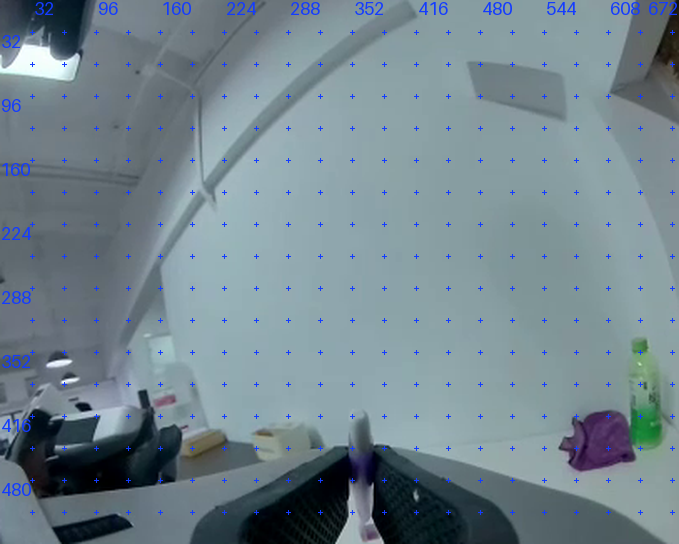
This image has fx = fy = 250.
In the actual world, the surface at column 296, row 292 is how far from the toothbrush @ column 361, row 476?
77.5 cm
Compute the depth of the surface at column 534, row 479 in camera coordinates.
26.3 cm
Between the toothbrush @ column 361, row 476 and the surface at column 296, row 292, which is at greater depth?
the surface at column 296, row 292
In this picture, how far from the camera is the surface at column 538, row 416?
39.2 cm
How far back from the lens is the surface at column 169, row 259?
159.9 cm
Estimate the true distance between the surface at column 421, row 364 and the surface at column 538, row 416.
30.4 cm
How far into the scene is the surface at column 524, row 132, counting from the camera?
47.5 cm
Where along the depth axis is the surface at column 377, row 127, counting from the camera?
71.3 cm
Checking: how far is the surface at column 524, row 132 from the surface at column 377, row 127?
39.6 cm
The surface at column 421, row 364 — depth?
57.1 cm
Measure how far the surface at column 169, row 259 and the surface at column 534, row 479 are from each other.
207.6 cm
